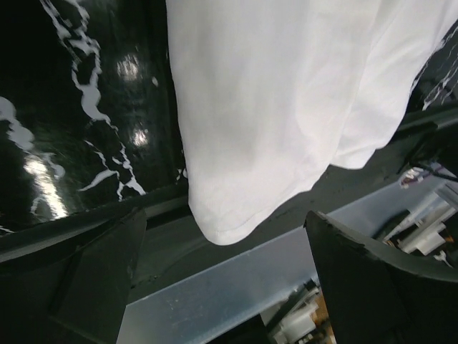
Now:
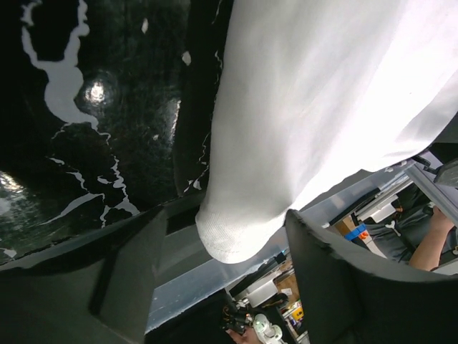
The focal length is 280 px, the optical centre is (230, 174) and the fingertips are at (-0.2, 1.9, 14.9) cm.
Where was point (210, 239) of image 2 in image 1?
[199, 218]
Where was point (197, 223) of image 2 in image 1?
[190, 207]
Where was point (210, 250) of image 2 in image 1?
[204, 232]
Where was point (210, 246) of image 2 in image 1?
[202, 227]
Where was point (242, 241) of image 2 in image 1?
[225, 214]
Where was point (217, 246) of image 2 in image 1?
[207, 226]
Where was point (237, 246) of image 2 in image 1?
[223, 222]
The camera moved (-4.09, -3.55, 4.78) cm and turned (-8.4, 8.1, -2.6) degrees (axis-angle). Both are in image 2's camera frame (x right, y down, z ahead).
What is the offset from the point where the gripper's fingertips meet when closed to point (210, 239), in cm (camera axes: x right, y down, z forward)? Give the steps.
Same point in image 1: (199, 218)
Lens distortion: small
Corrected for the turn = (199, 218) rotated by (8.4, -8.1, 2.6) degrees = (158, 175)
Disparity in y = 175 − 239 = -64 px
Pixels from centre = 175 − 174 = 1 px
Depth = (focal length × move down − pixels from centre × move ahead) ÷ disparity = (280 × (-3.55) − 1 × 4.78) ÷ (-64) = (-994 − 4.78) ÷ (-64) = -998.78 ÷ (-64) = 15.6 cm
Right of the camera = (x − centre x) × depth ÷ focal length = (210 − 230) × 15.6 ÷ 280 = -1.1 cm
Down from the camera = (y − centre y) × depth ÷ focal length = (239 − 174) × 15.6 ÷ 280 = 3.6 cm
Offset = (right, down, depth) − fingertips = (-1.1, 3.6, 15.6) − (-0.2, 1.9, 14.9) = (-0.9, 1.7, 0.7) cm
Between the fingers? maybe
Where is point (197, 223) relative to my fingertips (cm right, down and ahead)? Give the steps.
Same point in image 1: (190, 207)
Lens distortion: small
Corrected for the turn = (190, 207) rotated by (8.4, -8.1, 2.6) degrees = (148, 163)
Disparity in y = 163 − 223 = -60 px
Pixels from centre = 163 − 174 = -11 px
Depth = (focal length × move down − pixels from centre × move ahead) ÷ disparity = (280 × (-3.55) − (-11) × 4.78) ÷ (-60) = (-994 − (-52.58)) ÷ (-60) = -941.42 ÷ (-60) = 15.7 cm
Right of the camera = (x − centre x) × depth ÷ focal length = (197 − 230) × 15.7 ÷ 280 = -1.9 cm
Down from the camera = (y − centre y) × depth ÷ focal length = (223 − 174) × 15.7 ÷ 280 = 2.7 cm
Offset = (right, down, depth) − fingertips = (-1.9, 2.7, 15.7) − (-0.2, 1.9, 14.9) = (-1.7, 0.8, 0.8) cm
Between the fingers? maybe
